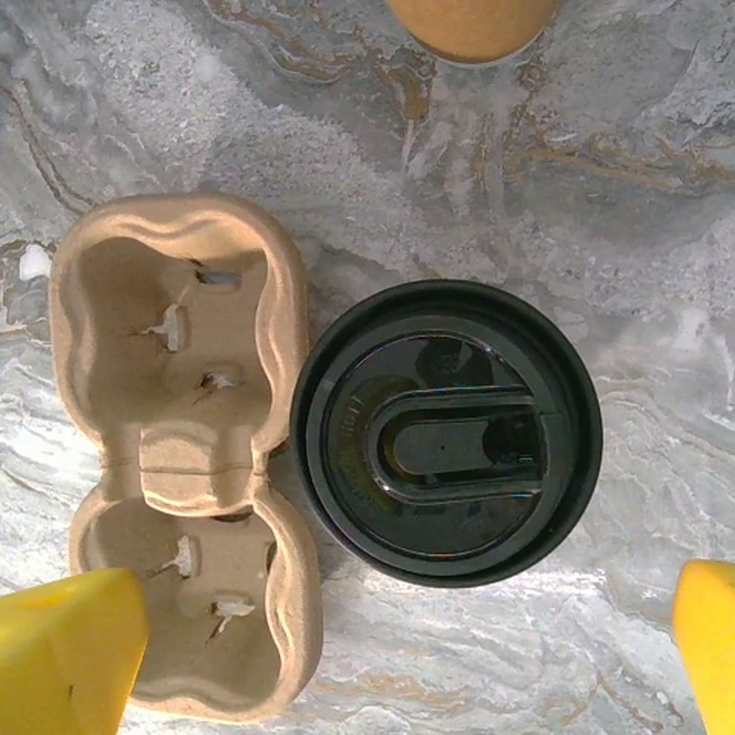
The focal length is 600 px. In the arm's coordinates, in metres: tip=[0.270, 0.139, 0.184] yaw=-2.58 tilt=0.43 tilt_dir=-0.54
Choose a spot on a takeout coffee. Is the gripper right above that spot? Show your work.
Takeout coffee: at (446, 450)
Where the gripper would land: (458, 488)
Offset right in the picture ≈ -0.003 m
Offset up in the picture ≈ 0.010 m
Picture right, in the arm's axes = (cos(yaw), sin(yaw)) = (cos(-2.58), sin(-2.58)) = (-0.846, -0.533)
Picture up, in the arm's axes = (-sin(yaw), cos(yaw)) = (0.533, -0.846)
Move = offset right × picture right + offset up × picture up = -0.003 × (-0.846, -0.533) + 0.010 × (0.533, -0.846) = (0.008, -0.007) m
New position = tip + move = (0.270, 0.139) + (0.008, -0.007) = (0.278, 0.132) m
Distance to move = √(0.008² + (-0.007)²) = 0.011 m
Lined up (within 0.02 m)? 0.011 < 0.02, so yes
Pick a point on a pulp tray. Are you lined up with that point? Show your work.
Pulp tray: at (179, 460)
Where the gripper would land: (458, 488)
Offset right in the picture ≈ -0.117 m
Offset up in the picture ≈ -0.008 m (measured parallel to the ground, though from here the point appears above the landing spot)
Picture right, in the arm's axes = (cos(yaw), sin(yaw)) = (cos(-2.58), sin(-2.58)) = (-0.846, -0.533)
Picture up, in the arm's axes = (-sin(yaw), cos(yaw)) = (0.533, -0.846)
Move = offset right × picture right + offset up × picture up = -0.117 × (-0.846, -0.533) + (-0.008) × (0.533, -0.846) = (0.095, 0.069) m
New position = tip + move = (0.270, 0.139) + (0.095, 0.069) = (0.365, 0.208) m
Distance to move = √(0.095² + 0.069²) = 0.117 m
Lined up (within 0.02 m)? 0.117 ≥ 0.02, so no
